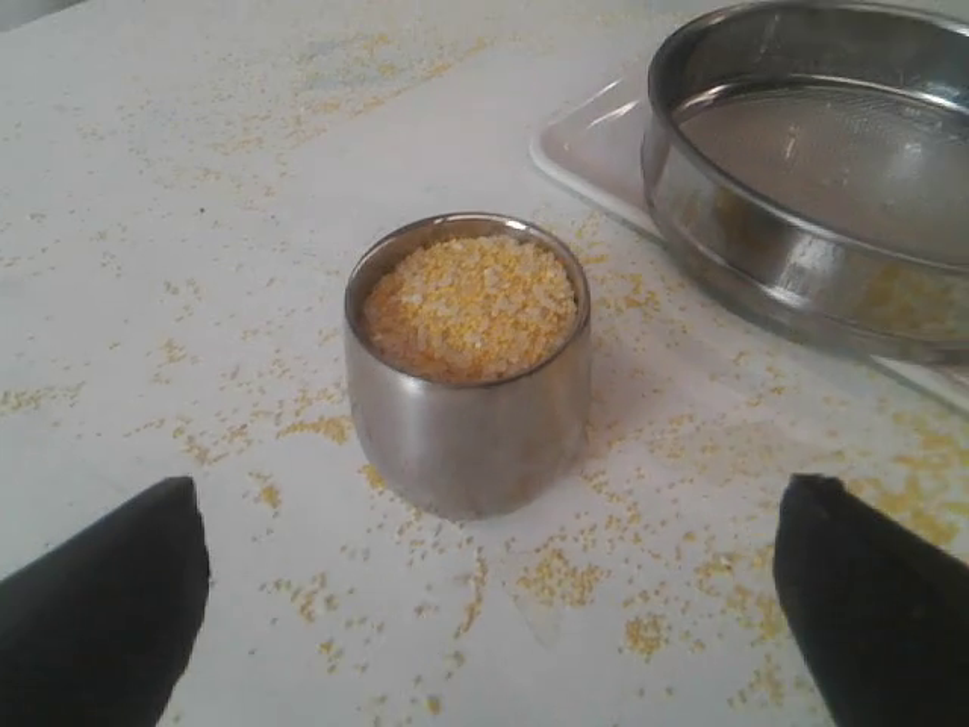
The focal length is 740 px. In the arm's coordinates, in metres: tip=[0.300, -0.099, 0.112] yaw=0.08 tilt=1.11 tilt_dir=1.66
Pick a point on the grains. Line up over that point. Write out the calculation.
Grains: pixel (471, 306)
Going straight down, the gripper lands: below the picture
Offset right in the picture ≈ -0.005 m
Offset up in the picture ≈ 0.086 m
Picture right, in the arm's axes = (cos(yaw), sin(yaw)) = (cos(0.08), sin(0.08)) = (0.997, 0.080)
Picture up, in the arm's axes = (-sin(yaw), cos(yaw)) = (-0.080, 0.997)
Move = offset right · picture right + offset up · picture up = -0.005 · (0.997, 0.080) + 0.086 · (-0.080, 0.997) = (-0.012, 0.085) m
Goal = tip + move = (0.300, -0.099) + (-0.012, 0.085) = (0.288, -0.014) m
Distance to move = √((-0.012)² + 0.085²) = 0.086 m
Already lined up (within 0.02 m)? 0.086 ≥ 0.02, so no
